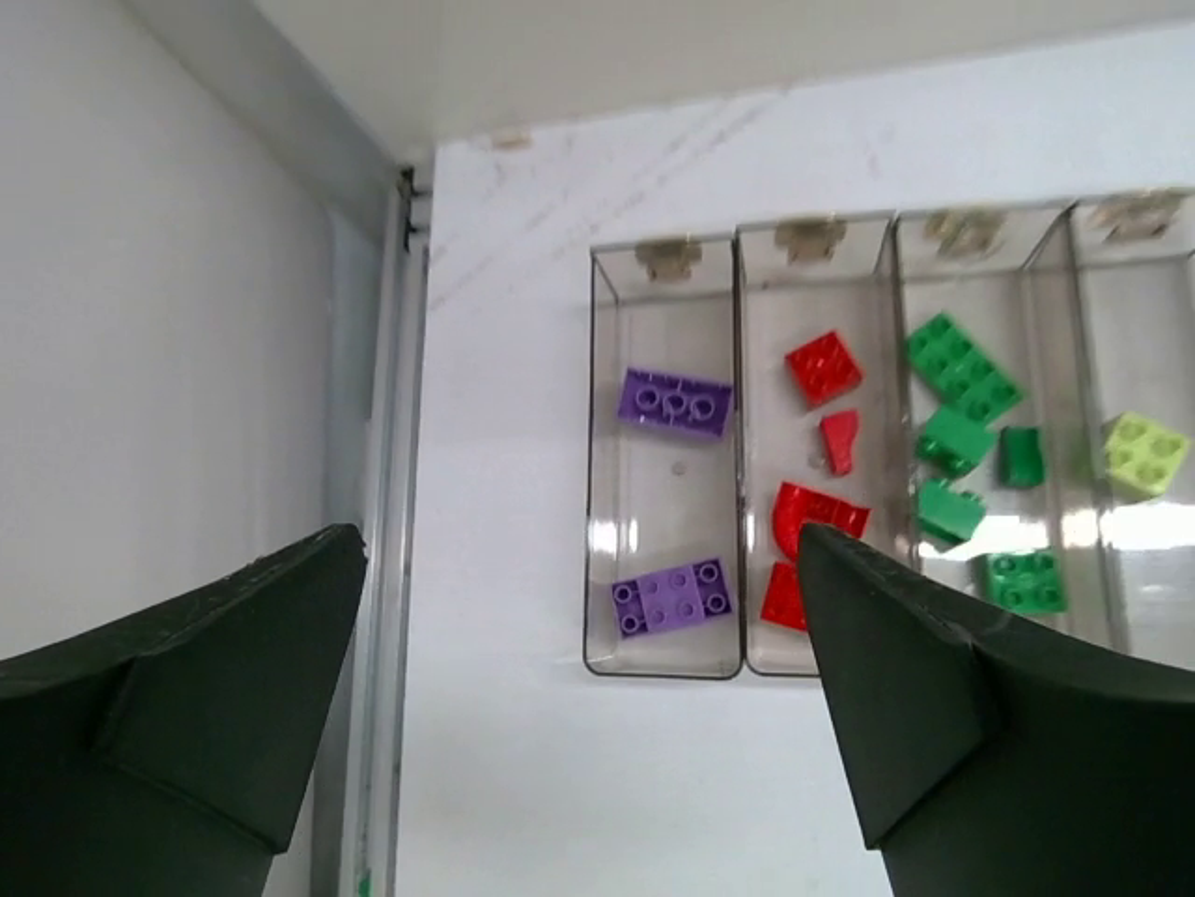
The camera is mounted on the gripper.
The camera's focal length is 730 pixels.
**Question:** If someone pokes the left side of the small green brick at (956,369) from the camera's perspective, does it slide farther or closer with respect to the purple brick at (691,406)? Return JSON.
**Answer:** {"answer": "farther"}

**Question:** Suppose the image is mirrored so that its top and bottom trade places. Is the red lego at (824,369) then on the right or left side? Return JSON.
**Answer:** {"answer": "right"}

**Question:** Would pushing the small green brick at (956,369) to the right, as seen from the camera, move it toward the purple brick at (691,406)? Return JSON.
**Answer:** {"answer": "no"}

**Question:** A card covers exactly one half of the image, left or right. Which half must it be if the red lego at (824,369) is showing? Return JSON.
**Answer:** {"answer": "left"}

